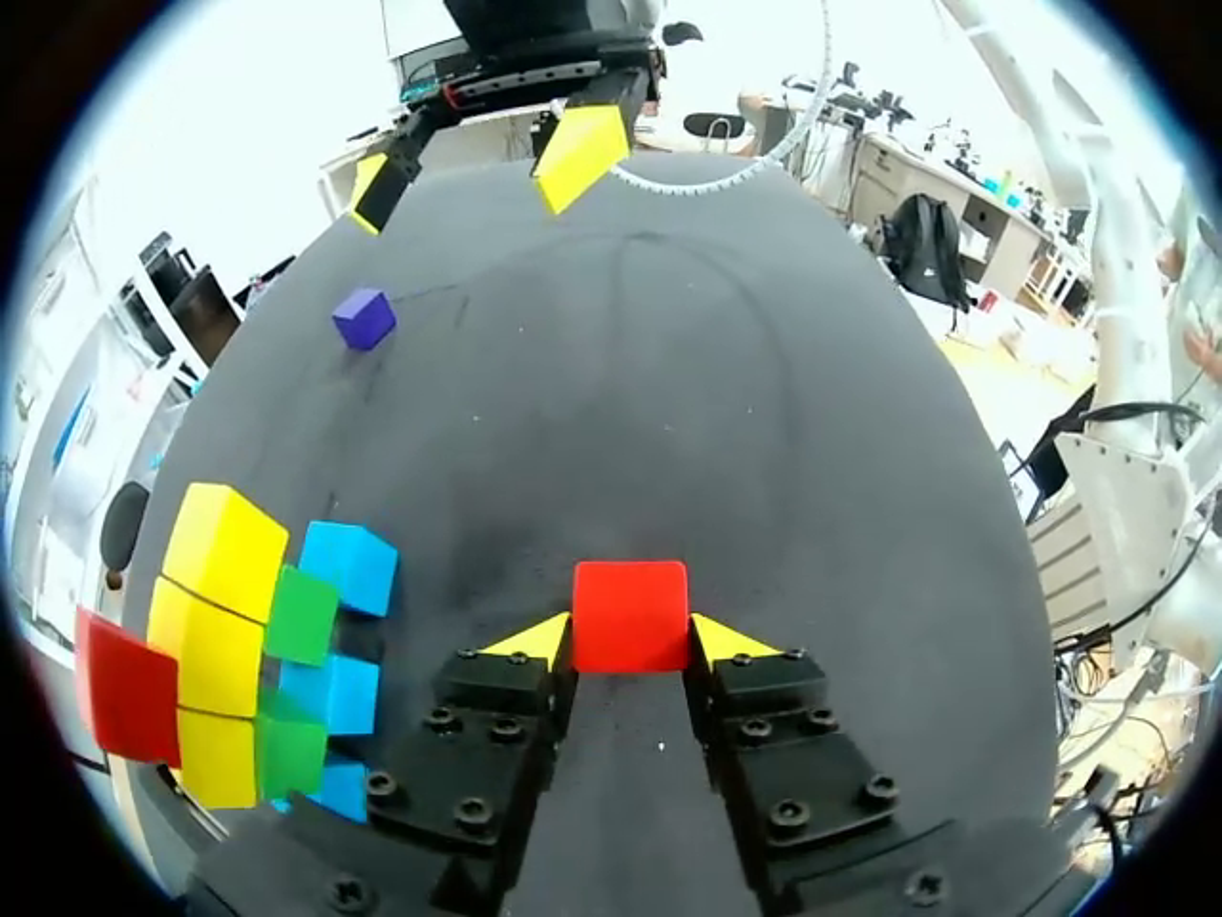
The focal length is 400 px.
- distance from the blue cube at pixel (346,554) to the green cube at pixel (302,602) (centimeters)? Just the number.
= 3.2
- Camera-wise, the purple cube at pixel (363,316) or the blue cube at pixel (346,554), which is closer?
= blue cube
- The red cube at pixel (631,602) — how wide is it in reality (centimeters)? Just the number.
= 3.1
